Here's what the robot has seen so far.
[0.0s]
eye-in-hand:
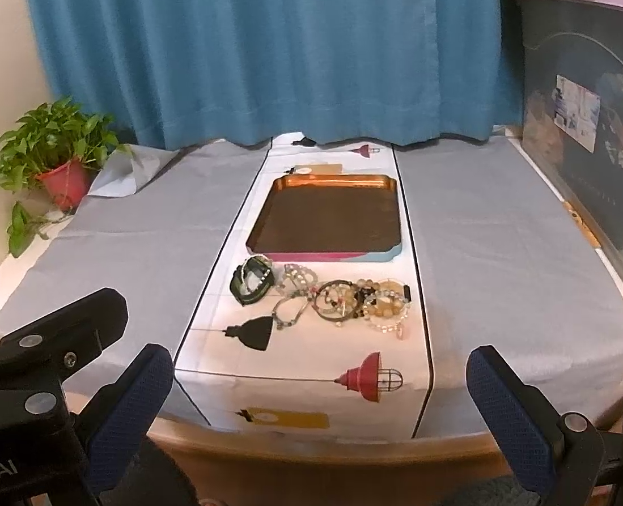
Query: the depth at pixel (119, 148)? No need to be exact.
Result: 77 cm
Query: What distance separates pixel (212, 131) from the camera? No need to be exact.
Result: 93 cm
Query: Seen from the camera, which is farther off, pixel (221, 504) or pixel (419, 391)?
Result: pixel (221, 504)
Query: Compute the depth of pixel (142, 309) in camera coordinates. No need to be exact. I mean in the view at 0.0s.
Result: 50 cm
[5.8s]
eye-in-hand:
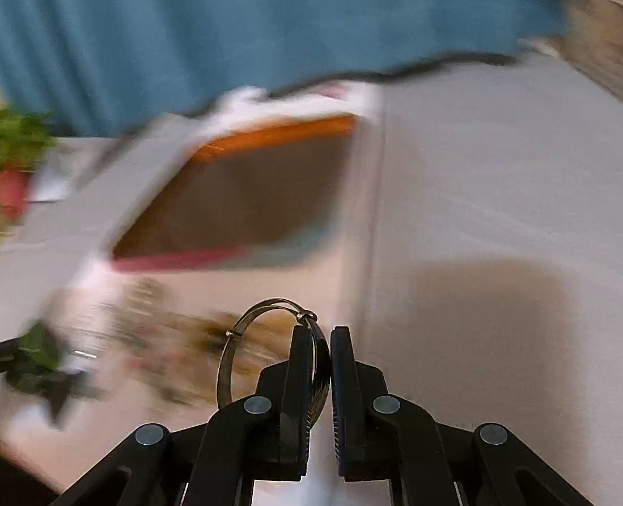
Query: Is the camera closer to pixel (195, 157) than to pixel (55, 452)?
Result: nope
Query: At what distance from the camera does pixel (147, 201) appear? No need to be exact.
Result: 40 cm
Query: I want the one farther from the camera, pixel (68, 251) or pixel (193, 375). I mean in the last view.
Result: pixel (68, 251)
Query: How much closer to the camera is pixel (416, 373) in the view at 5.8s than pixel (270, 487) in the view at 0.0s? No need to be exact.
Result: 56 cm
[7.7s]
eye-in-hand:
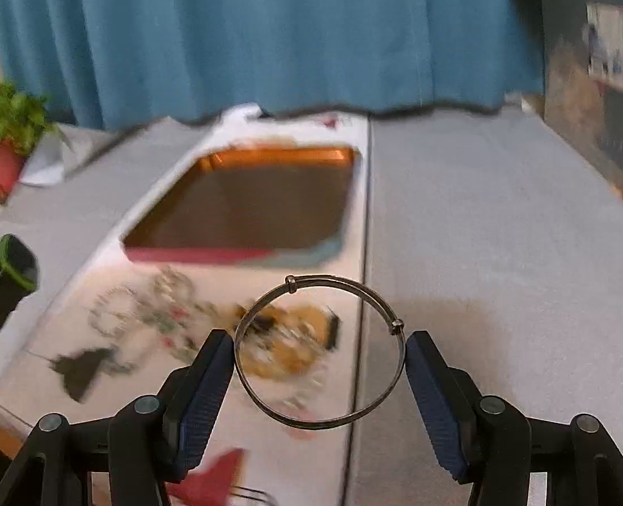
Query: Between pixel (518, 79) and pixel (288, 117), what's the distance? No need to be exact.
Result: 49 cm
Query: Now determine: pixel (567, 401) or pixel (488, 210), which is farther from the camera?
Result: pixel (488, 210)
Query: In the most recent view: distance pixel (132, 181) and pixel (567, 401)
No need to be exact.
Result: 64 cm
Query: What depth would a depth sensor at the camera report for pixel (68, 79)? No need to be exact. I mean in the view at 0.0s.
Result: 77 cm
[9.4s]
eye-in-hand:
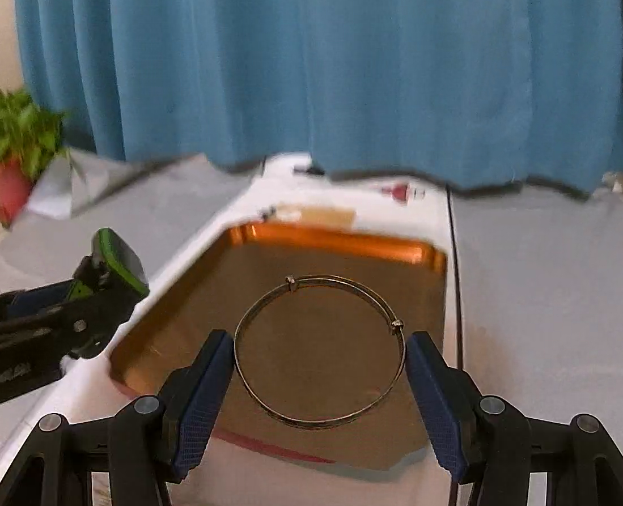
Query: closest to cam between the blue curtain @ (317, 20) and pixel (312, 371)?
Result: pixel (312, 371)
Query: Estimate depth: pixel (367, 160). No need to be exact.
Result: 50 cm
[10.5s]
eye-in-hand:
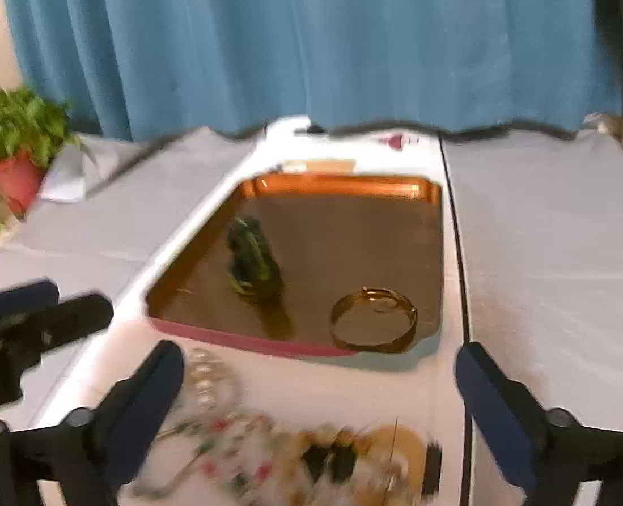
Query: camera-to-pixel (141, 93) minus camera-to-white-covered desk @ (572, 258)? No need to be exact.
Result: 35 cm
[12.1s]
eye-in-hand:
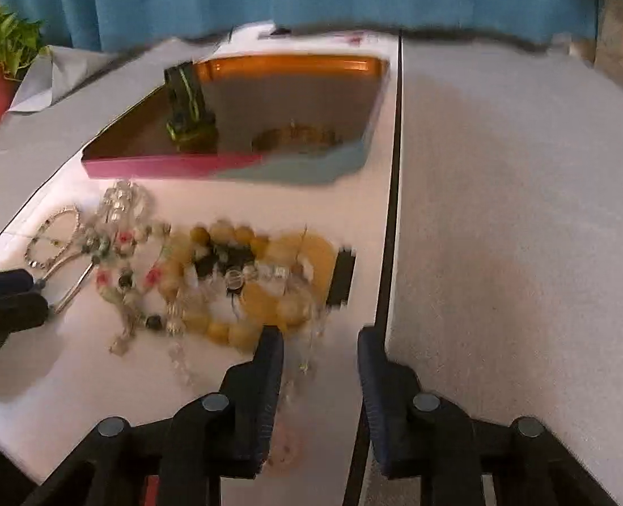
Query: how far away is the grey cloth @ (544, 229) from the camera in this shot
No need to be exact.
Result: 16 cm
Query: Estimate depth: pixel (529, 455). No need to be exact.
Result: 5 cm
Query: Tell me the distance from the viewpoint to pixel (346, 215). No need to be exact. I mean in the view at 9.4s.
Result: 45 cm
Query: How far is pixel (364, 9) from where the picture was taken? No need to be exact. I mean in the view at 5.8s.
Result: 42 cm
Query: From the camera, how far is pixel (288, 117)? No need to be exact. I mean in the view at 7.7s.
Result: 68 cm
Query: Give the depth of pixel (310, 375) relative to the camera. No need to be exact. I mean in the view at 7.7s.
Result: 22 cm
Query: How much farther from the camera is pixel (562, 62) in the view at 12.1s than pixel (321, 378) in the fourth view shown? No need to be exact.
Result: 16 cm
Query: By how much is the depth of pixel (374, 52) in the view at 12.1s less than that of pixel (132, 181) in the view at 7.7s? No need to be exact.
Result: 11 cm
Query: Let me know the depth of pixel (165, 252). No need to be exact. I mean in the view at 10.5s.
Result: 38 cm
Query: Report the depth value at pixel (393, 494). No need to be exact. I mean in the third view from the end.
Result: 16 cm
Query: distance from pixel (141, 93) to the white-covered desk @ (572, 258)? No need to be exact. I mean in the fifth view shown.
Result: 77 cm
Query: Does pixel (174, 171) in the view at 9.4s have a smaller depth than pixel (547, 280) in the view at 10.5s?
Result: nope
